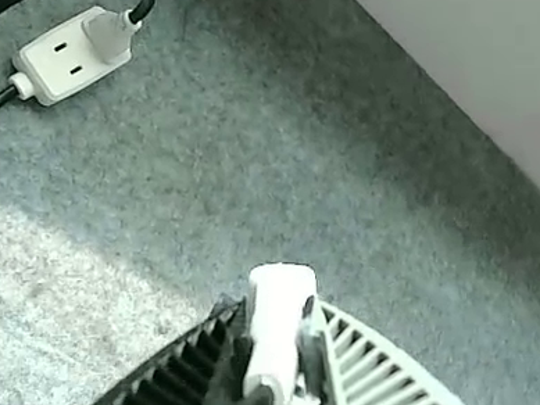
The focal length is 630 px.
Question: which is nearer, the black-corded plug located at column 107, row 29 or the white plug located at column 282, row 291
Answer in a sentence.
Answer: Of the black-corded plug located at column 107, row 29 and the white plug located at column 282, row 291, nearest the camera position is the white plug.

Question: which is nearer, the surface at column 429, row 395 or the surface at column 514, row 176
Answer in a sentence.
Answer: Of the surface at column 429, row 395 and the surface at column 514, row 176, nearest the camera position is the surface at column 429, row 395.

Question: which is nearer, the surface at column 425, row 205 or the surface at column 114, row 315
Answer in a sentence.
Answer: Of the surface at column 425, row 205 and the surface at column 114, row 315, nearest the camera position is the surface at column 114, row 315.

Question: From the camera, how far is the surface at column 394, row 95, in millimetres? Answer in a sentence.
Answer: The depth of the surface at column 394, row 95 is 481 mm.

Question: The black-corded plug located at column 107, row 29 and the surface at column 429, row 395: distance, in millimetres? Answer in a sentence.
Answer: The Euclidean distance from the black-corded plug located at column 107, row 29 to the surface at column 429, row 395 measures 268 mm.

